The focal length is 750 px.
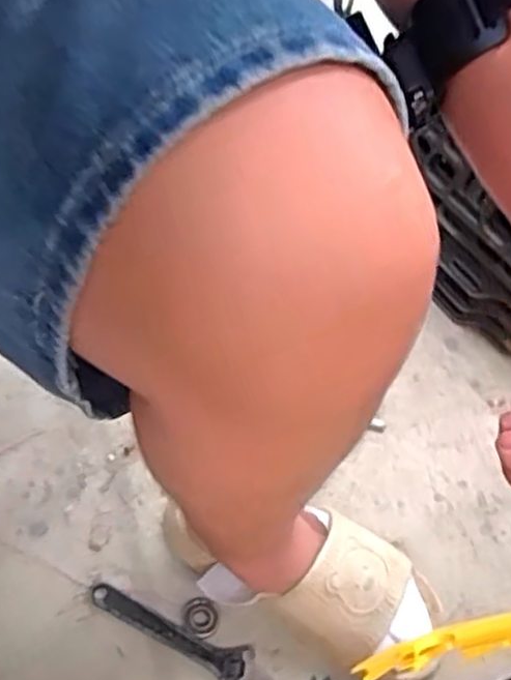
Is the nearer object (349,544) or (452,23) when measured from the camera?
(452,23)

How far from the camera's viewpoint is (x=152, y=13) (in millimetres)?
258

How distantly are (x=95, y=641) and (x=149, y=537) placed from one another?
11.3 centimetres

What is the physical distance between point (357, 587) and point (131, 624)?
0.689ft

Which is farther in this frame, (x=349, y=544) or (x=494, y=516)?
(x=494, y=516)

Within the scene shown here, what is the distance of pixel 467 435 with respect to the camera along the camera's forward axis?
80.9 centimetres

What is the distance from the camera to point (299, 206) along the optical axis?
0.25 m

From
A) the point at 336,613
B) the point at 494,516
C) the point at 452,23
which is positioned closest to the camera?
the point at 452,23

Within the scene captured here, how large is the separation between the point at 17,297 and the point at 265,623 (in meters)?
0.46

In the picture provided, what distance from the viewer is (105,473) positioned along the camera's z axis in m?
0.75

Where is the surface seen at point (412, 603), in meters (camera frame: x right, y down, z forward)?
(0.143, 0.242, 0.650)

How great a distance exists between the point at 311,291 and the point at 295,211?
25 mm

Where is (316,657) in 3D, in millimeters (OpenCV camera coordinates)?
(57, 293, 645)

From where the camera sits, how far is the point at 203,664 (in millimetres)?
631

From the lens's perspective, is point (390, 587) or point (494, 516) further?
point (494, 516)

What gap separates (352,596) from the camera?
618 mm

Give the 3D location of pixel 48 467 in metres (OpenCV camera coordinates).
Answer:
(-0.211, 0.132, 0.746)

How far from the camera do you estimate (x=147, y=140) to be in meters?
0.24

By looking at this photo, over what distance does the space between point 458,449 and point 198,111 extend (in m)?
0.63

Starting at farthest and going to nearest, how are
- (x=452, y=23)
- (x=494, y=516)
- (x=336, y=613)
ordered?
(x=494, y=516)
(x=336, y=613)
(x=452, y=23)

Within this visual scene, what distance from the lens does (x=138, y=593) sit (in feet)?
2.20

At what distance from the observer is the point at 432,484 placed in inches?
30.21

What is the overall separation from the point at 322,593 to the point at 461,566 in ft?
0.59
